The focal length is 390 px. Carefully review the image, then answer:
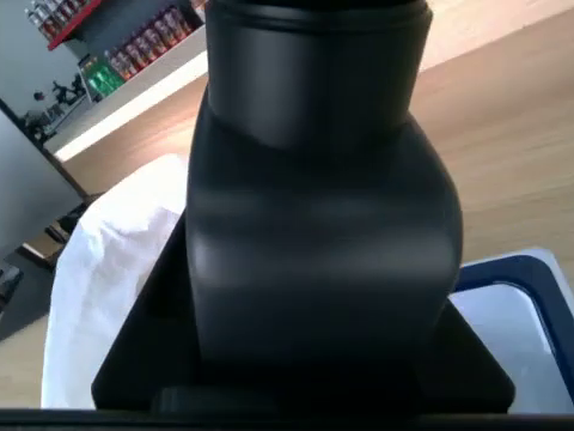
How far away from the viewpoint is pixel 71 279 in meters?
0.416

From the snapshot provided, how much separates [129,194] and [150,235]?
0.215ft

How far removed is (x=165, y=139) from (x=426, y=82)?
417 millimetres

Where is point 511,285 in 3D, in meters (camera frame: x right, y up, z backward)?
(0.106, -0.033, -0.196)

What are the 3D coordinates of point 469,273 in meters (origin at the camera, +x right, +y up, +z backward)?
(0.093, -0.030, -0.210)

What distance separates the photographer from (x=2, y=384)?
1.979ft

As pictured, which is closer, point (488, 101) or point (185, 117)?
point (488, 101)

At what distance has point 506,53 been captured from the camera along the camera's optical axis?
0.428 meters

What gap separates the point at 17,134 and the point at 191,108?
267mm

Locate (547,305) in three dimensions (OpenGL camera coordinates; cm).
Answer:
(11.4, -4.0, -18.3)

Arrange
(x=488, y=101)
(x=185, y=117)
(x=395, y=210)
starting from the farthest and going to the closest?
1. (x=185, y=117)
2. (x=488, y=101)
3. (x=395, y=210)

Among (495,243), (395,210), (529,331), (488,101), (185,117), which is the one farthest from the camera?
(185,117)

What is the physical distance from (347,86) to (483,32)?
0.478m

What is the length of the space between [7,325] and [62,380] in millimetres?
528

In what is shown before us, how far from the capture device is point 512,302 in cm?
19.1

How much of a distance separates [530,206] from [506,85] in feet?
0.515

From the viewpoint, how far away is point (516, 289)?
0.635ft

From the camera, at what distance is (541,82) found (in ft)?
1.231

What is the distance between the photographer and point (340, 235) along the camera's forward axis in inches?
2.15

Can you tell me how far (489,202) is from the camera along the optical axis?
1.057ft

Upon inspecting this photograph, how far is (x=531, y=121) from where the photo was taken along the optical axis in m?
0.352

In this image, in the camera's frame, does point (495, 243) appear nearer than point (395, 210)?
No

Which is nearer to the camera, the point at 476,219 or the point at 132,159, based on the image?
the point at 476,219
